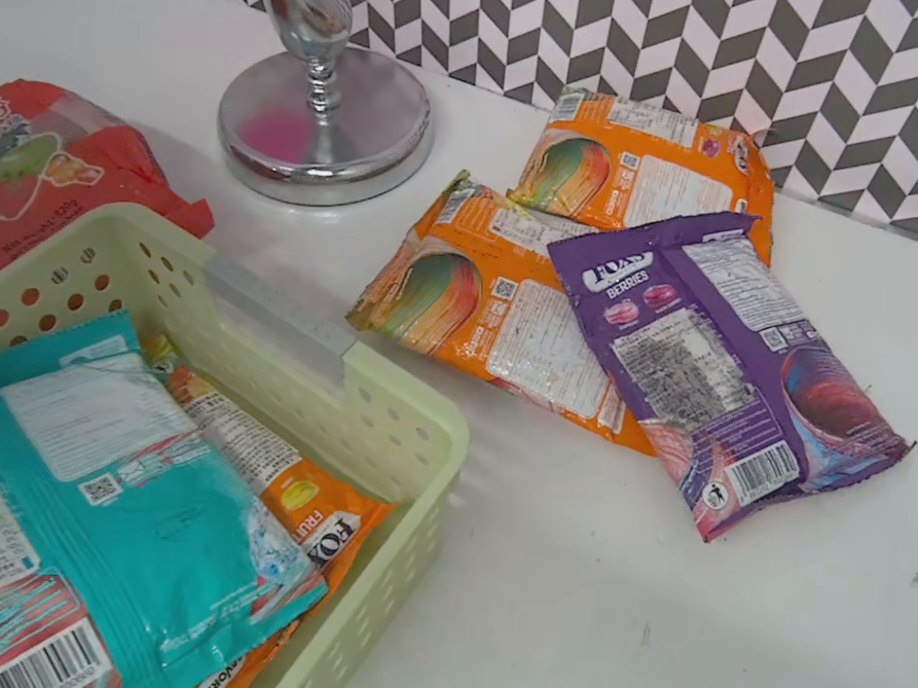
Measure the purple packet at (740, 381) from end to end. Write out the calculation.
Real span ≈ 15.7 cm
Edge pixels: (648, 225), (807, 493)
Apparent span = √((807 - 648)² + (493 - 225)²) = 312 px
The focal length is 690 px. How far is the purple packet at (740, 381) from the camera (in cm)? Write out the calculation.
Depth = focal length · real span / apparent span = 690 · 15.7 / 312 = 34.7 cm
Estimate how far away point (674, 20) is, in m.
0.44
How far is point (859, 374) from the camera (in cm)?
39.1
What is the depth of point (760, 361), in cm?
34.8
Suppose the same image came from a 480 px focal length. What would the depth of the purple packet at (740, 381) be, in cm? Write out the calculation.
Depth = focal length · real span / apparent span = 480 · 15.7 / 312 = 24.2 cm
